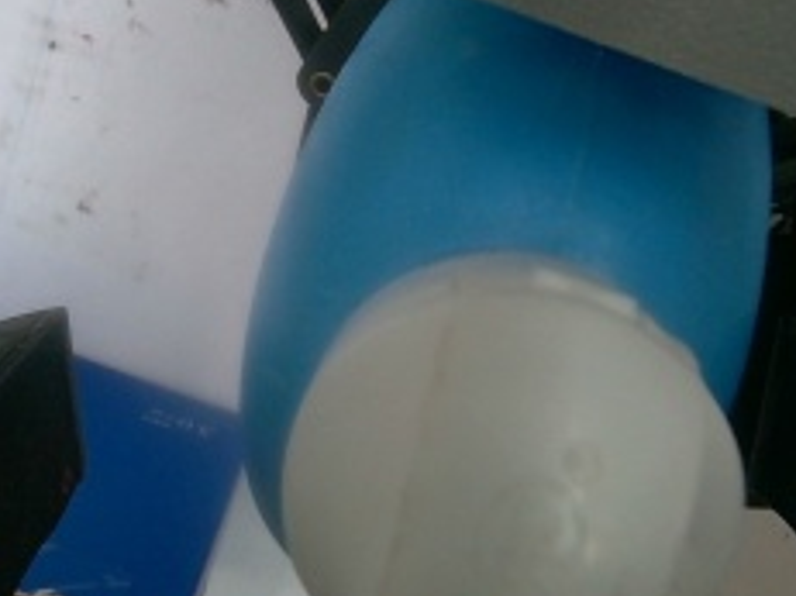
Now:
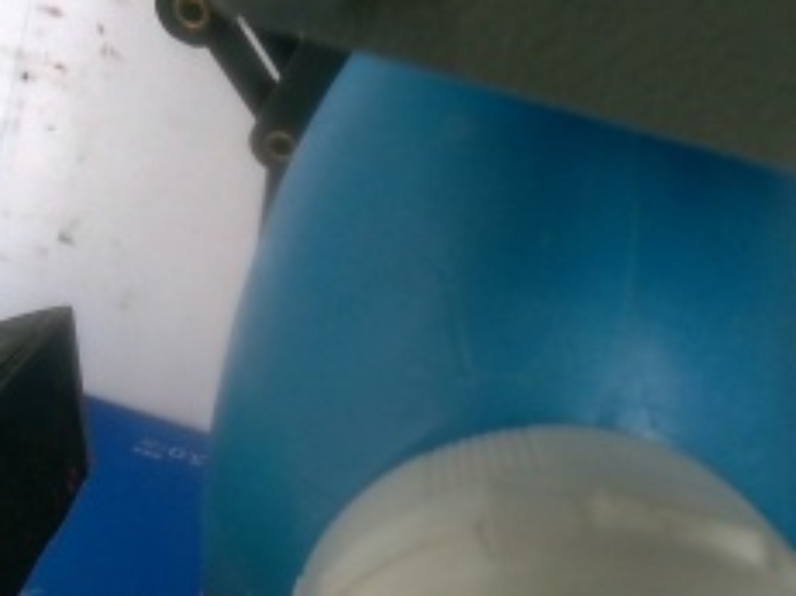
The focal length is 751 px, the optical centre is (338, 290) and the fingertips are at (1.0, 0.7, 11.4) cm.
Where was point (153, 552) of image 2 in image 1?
[162, 515]
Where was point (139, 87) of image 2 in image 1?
[165, 61]
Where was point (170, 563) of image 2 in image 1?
[178, 526]
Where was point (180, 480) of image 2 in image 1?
[187, 449]
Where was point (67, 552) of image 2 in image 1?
[79, 512]
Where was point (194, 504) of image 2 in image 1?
[201, 472]
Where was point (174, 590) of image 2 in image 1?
[182, 552]
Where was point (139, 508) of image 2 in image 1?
[148, 473]
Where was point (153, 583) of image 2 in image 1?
[160, 541]
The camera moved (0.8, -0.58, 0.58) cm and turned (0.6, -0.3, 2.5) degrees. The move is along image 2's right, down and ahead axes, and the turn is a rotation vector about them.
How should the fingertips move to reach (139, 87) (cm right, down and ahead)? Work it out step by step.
Same point in image 1: (165, 61)
Lens distortion: small
Corrected for the turn = (165, 61) rotated by (-0.6, 0.3, -2.5) degrees = (160, 77)
Disparity in x = 160 - 139 = 21 px
Pixels from centre = 160 - 338 = -178 px
Depth = (focal length * move right - pixels from centre * move ahead) / disparity = (751 * 0.8 - (-178) * 0.58) / 21 = (600.8 - (-103.24)) / 21 = 704.04 / 21 = 33.5 cm
Right of the camera = (x - centre x) * depth / focal length = (139 - 338) * 33.5 / 751 = -8.9 cm
Down from the camera = (y - centre y) * depth / focal length = (87 - 290) * 33.5 / 751 = -9.1 cm
From the fingertips = (right, down, depth) - fingertips = (-8.9, -9.1, 33.5) - (1.0, 0.7, 11.4) = (-9.9, -9.8, 22.1) cm
If I closed now, would that point be between the fingertips? no
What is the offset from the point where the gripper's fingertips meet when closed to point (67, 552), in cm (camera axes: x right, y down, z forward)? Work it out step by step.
Same point in image 1: (79, 512)
Lens distortion: small
Corrected for the turn = (79, 512) rotated by (-0.6, 0.3, -2.5) degrees = (93, 531)
Disparity in x = 93 - 67 = 26 px
Pixels from centre = 93 - 338 = -245 px
Depth = (focal length * move right - pixels from centre * move ahead) / disparity = (751 * 0.8 - (-245) * 0.58) / 26 = (600.8 - (-142.1)) / 26 = 742.9 / 26 = 28.6 cm
Right of the camera = (x - centre x) * depth / focal length = (67 - 338) * 28.6 / 751 = -10.3 cm
Down from the camera = (y - centre y) * depth / focal length = (552 - 290) * 28.6 / 751 = 10.0 cm
From the fingertips = (right, down, depth) - fingertips = (-10.3, 10.0, 28.6) - (1.0, 0.7, 11.4) = (-11.3, 9.3, 17.2) cm
If I closed now, would that point be between the fingertips? no
